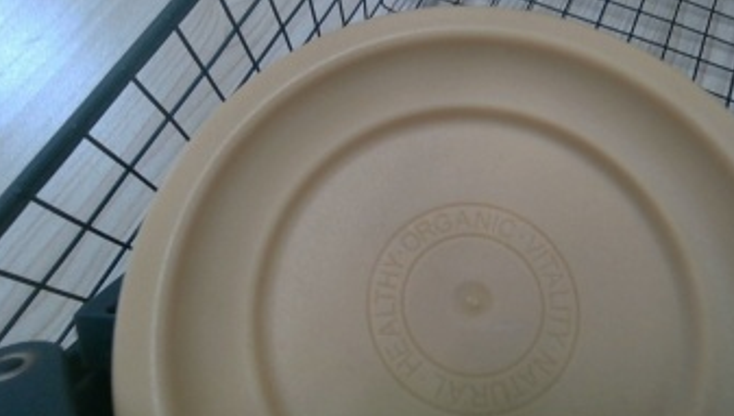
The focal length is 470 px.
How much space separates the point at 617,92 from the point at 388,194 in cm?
2.9

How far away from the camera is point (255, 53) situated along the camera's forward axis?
18.3cm

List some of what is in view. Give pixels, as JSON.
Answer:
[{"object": "beige plastic lid", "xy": [475, 262]}]

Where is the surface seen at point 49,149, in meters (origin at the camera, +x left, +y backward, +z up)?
(0.053, -0.082, 0.010)

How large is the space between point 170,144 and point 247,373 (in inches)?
5.44

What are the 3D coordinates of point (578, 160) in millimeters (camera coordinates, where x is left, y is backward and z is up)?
(-26, -55, 6)

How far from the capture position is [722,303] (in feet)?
0.153

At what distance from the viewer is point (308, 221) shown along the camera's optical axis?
0.185 feet

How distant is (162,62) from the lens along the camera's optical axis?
7.31 inches

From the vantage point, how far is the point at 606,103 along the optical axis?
0.054 metres

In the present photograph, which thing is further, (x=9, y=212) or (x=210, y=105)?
(x=210, y=105)

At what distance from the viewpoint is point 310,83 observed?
5.6 centimetres

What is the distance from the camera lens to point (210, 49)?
186 millimetres

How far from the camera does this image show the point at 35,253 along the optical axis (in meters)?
0.160

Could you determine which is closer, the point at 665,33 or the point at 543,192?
the point at 543,192

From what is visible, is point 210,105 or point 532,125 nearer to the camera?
point 532,125

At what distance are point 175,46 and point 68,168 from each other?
0.194ft
